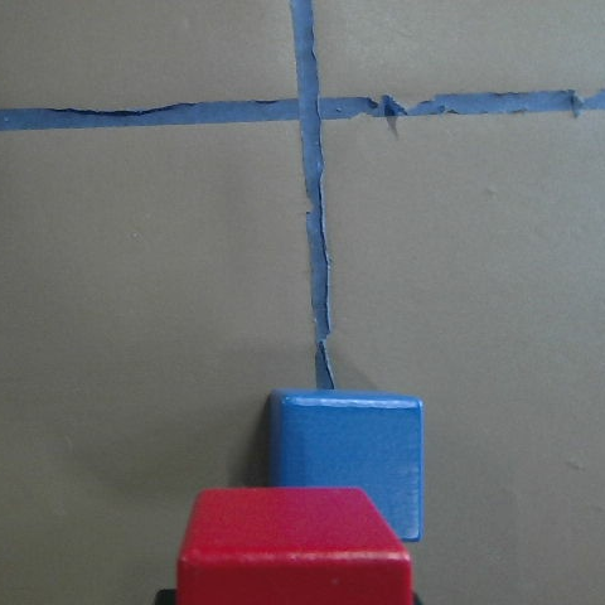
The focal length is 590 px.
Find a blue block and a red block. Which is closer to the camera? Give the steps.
Blue block: pixel (334, 437), depth ≈ 20.3 cm
Red block: pixel (264, 545), depth ≈ 13.7 cm
Comparison: 13.7 < 20.3
Answer: red block
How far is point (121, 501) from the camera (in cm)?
24.8
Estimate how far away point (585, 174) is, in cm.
27.2
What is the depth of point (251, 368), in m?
0.256
